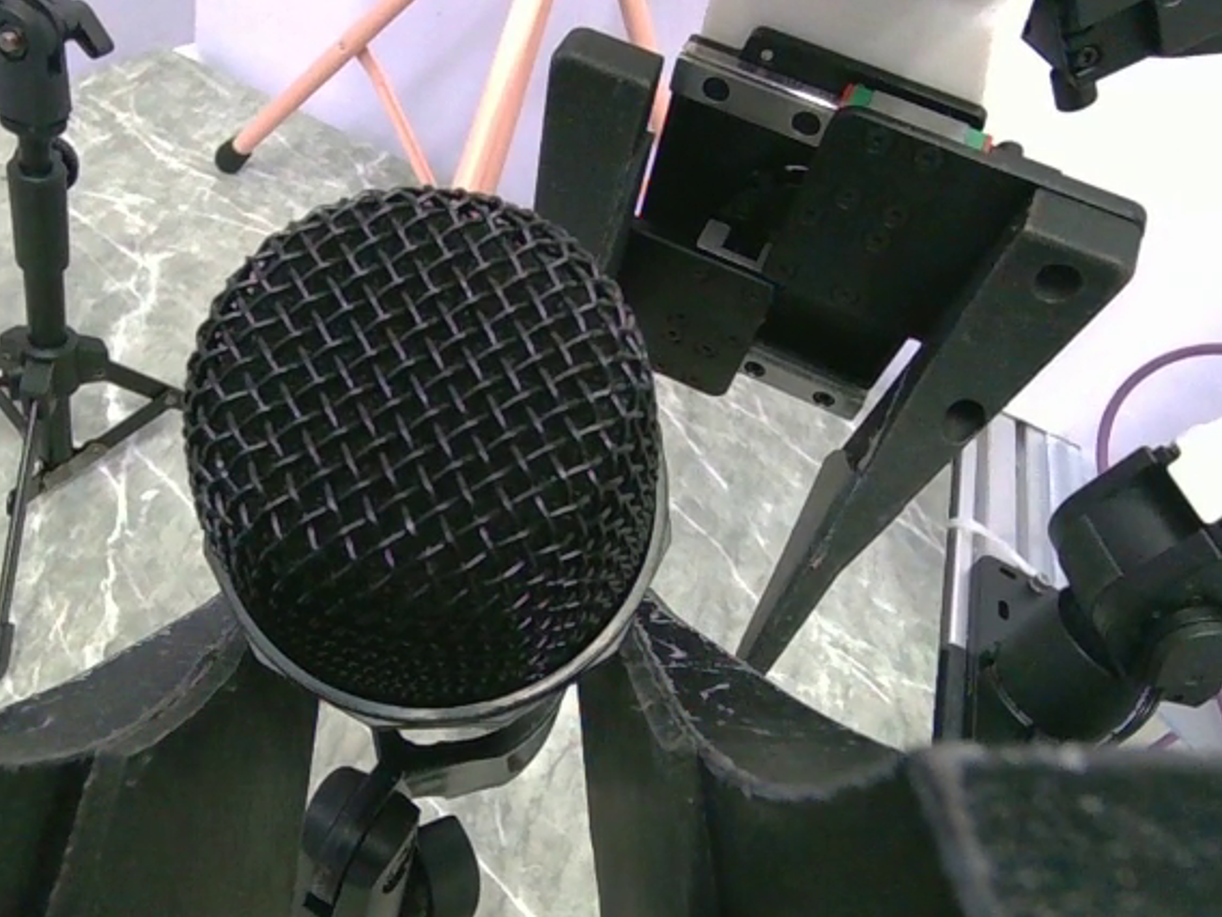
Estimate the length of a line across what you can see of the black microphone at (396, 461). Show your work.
Physical size ≈ 5.0 cm
Edge pixels: (192, 485), (656, 432)
Size in the image = √((656 − 192)² + (485 − 432)²) = 467 px
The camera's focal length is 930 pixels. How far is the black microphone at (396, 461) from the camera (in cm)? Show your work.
Distance = focal length × physical size ÷ size in the image = 930 × 5.0 ÷ 467 = 10.0 cm
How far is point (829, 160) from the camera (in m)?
0.184
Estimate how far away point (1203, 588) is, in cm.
37.6
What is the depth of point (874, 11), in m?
0.172
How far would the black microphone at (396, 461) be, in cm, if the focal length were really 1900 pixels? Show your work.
Distance = focal length × physical size ÷ size in the image = 1900 × 5.0 ÷ 467 = 20.3 cm
